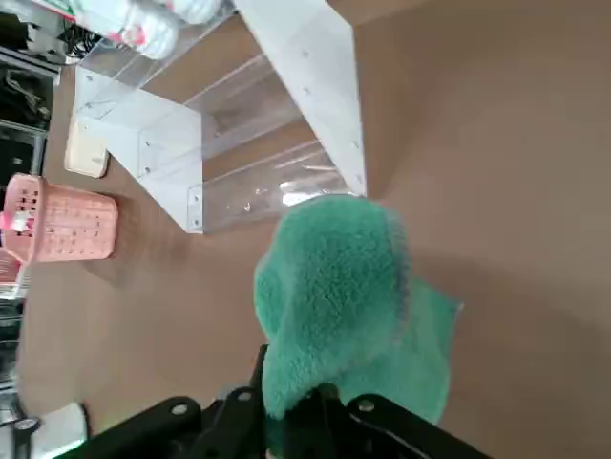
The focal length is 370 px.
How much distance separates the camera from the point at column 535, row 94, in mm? 352 millimeters
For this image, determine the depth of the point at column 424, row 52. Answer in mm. 428 millimeters
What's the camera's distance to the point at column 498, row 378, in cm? 35 centimeters
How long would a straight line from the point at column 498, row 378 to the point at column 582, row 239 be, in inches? 6 inches
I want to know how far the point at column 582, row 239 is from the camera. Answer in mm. 319 millimeters
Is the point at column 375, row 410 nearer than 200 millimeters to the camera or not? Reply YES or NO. YES
